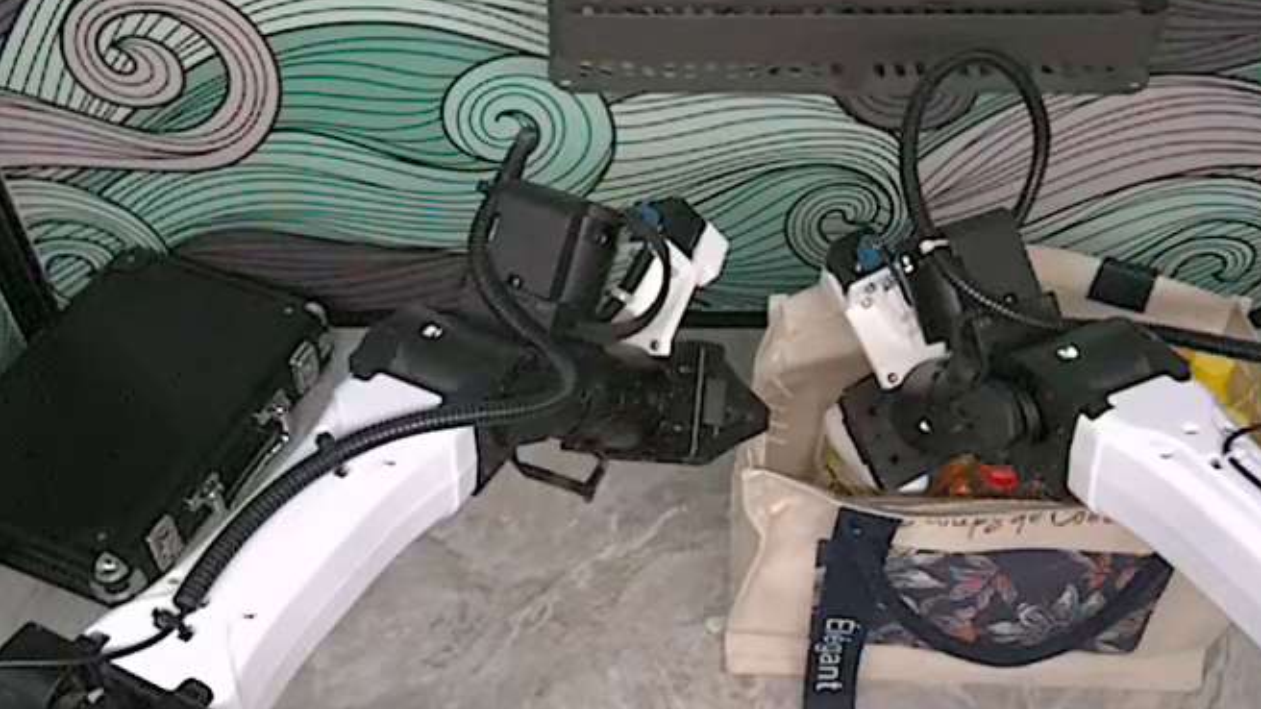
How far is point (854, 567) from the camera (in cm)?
84.7
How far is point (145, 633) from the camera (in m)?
0.51
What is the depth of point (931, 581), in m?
0.92
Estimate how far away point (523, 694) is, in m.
1.00
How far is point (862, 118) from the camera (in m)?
1.14
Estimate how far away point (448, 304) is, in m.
1.26
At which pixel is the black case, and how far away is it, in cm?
(87, 402), 119.9 cm
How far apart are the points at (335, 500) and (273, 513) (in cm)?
2.5
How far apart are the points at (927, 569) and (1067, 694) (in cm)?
17.9
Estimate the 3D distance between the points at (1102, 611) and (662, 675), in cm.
31.2
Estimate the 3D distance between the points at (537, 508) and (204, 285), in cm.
35.9
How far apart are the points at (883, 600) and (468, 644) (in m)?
0.32
